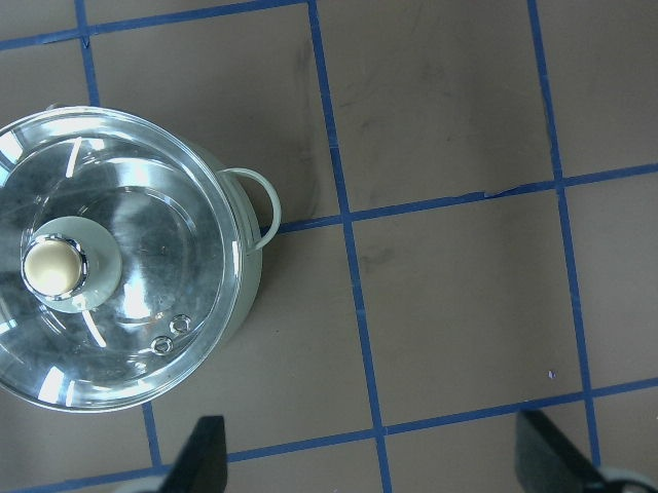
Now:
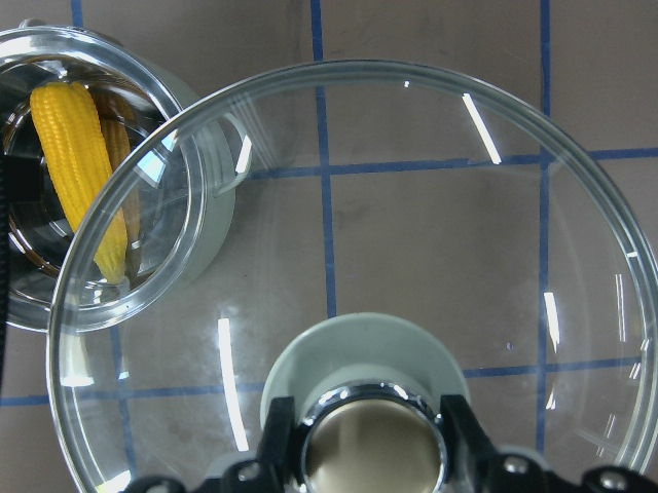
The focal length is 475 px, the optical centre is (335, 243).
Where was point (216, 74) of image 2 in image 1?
[232, 137]
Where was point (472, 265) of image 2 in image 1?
[503, 296]
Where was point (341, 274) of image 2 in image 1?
[373, 320]
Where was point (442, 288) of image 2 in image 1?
[476, 322]
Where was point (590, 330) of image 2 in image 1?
[631, 349]
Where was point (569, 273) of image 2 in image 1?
[600, 294]
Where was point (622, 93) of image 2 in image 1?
[624, 114]
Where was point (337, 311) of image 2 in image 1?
[373, 359]
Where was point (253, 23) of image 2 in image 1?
[263, 86]
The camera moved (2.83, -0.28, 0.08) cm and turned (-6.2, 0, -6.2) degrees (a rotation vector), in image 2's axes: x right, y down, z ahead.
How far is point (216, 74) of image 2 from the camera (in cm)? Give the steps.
In image 1: (232, 137)
Lens distortion: small
Corrected for the turn = (232, 137) rotated by (6.2, 0, 6.2) degrees = (244, 71)
Parallax in x = 244 − 216 = 28 px
Pixels from centre = 244 − 335 = -91 px
Depth = (focal length × move right − pixels from centre × move ahead) / parallax = (475 × 2.83 − (-91) × 0.08) / 28 = (1344.25 − (-7.28)) / 28 = 1351.53 / 28 = 48.3 cm
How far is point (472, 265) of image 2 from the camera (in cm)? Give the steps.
In image 1: (503, 296)
Lens distortion: small
Corrected for the turn = (503, 296) rotated by (6.2, 0, 6.2) degrees = (498, 262)
Parallax in x = 498 − 472 = 26 px
Pixels from centre = 498 − 335 = 163 px
Depth = (focal length × move right − pixels from centre × move ahead) / parallax = (475 × 2.83 − 163 × 0.08) / 26 = (1344.25 − 13.04) / 26 = 1331.21 / 26 = 51.2 cm
